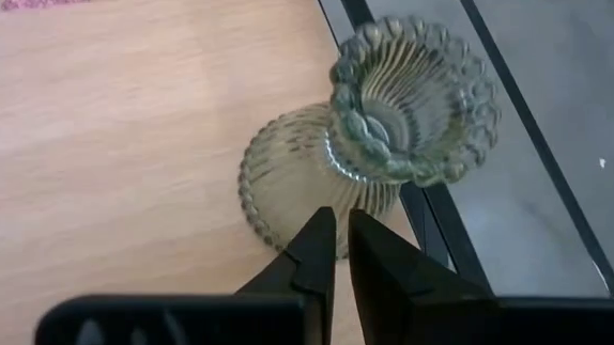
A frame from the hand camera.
Which has more distance from the camera: point (169, 15) or point (415, 261)?
Point (169, 15).
Tell me the distance from the viewpoint to point (134, 107). (in mm)
151 mm.
Who is nearer to the camera, point (181, 222) or point (562, 161)?
Point (181, 222).
Tell me how far into the scene point (193, 186) sits, measured from the camera. (in mm)
148 mm.
Estimate how far from the lens point (60, 15) is. (in mm)
153 mm.
What distance is there between point (181, 222) and point (60, 15) (mm)?
108 mm.
Kindly provide the distance between point (562, 161) and point (134, 107). (in mm)
1857 mm.
